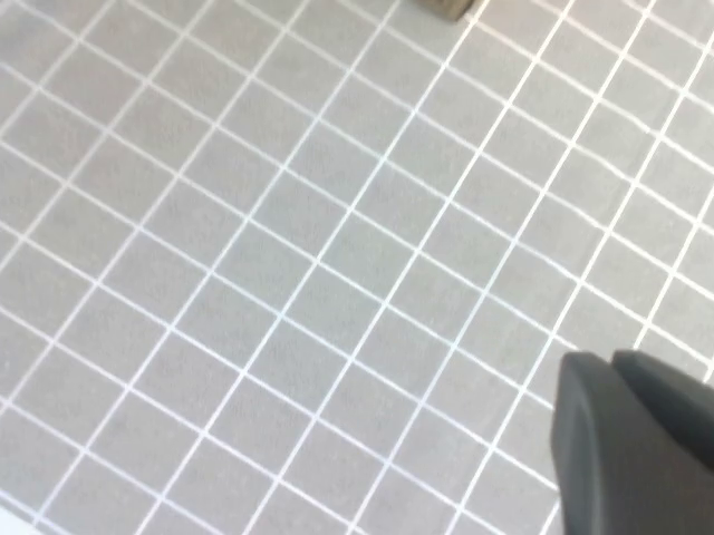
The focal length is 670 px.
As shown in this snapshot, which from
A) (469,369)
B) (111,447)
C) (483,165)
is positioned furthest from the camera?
(483,165)

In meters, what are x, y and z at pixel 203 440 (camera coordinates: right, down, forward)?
(-0.079, 0.090, 0.369)

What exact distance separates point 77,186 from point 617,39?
36.1 centimetres

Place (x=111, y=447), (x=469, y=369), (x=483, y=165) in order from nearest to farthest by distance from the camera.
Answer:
(x=111, y=447) < (x=469, y=369) < (x=483, y=165)

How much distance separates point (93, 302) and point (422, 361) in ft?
0.622

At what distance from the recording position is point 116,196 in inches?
15.36

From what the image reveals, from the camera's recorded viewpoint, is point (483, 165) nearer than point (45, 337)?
No

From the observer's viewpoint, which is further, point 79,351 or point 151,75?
point 151,75

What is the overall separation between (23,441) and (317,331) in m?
0.166

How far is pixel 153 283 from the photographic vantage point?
1.255 ft

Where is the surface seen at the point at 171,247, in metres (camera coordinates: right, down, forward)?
(-0.102, -0.016, 0.388)

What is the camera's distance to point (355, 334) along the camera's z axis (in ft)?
1.285

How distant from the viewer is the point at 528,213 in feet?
1.384

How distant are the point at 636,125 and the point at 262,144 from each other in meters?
0.245

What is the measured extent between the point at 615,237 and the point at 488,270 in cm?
8.7

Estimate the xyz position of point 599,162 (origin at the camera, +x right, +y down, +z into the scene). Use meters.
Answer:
(0.163, -0.073, 0.436)

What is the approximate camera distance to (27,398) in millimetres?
362

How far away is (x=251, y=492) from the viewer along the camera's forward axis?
36.7 cm

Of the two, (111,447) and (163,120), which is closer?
(111,447)

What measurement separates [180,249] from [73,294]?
0.063 meters

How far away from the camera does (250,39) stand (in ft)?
1.384

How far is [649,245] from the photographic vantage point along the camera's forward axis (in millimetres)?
428

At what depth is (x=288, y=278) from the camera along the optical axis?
1.291 feet
